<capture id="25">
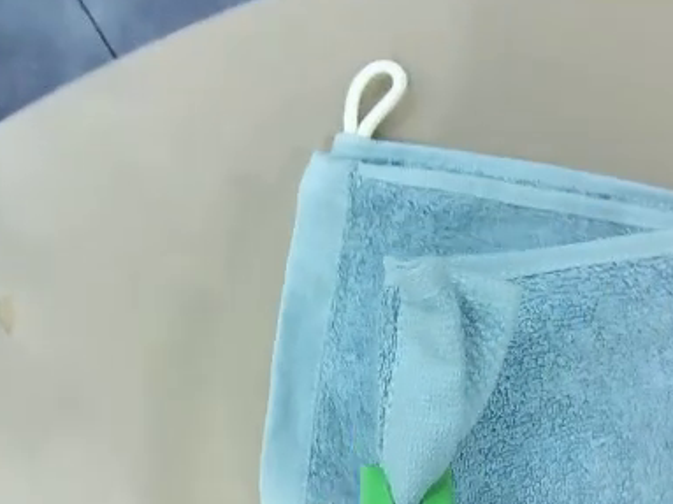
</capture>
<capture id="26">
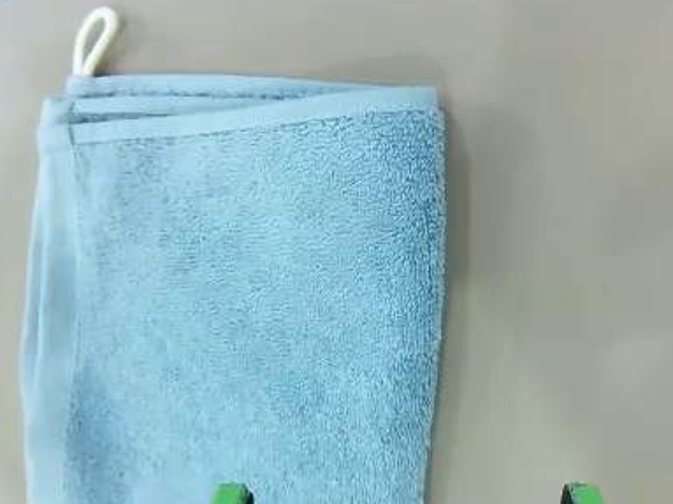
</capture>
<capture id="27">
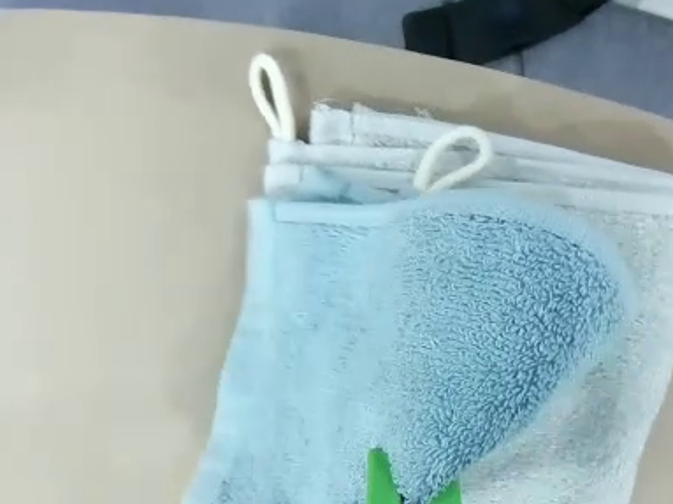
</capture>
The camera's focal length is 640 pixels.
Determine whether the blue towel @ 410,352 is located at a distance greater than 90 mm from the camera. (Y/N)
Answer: Y
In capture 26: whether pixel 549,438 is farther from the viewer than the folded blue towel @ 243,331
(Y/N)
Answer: N
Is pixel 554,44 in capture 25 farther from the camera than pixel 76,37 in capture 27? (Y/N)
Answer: N
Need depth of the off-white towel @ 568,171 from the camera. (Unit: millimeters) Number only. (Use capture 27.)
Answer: 226
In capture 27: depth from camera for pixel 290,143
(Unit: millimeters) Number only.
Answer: 258
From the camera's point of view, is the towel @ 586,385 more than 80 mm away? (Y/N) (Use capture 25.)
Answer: Y
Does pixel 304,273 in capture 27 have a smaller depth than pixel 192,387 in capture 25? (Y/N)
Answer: Y
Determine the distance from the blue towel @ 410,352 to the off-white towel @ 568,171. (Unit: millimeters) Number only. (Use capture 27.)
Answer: 128
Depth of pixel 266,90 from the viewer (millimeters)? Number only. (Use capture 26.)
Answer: 230
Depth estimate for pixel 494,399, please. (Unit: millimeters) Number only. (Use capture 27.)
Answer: 127
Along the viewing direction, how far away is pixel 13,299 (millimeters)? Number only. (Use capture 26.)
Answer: 293
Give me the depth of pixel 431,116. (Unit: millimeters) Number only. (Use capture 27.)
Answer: 249
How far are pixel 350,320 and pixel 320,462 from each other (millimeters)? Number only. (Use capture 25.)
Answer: 56
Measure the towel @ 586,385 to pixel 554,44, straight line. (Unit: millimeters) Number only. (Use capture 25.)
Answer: 124
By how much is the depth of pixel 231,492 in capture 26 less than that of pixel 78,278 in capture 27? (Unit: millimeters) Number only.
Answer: 180
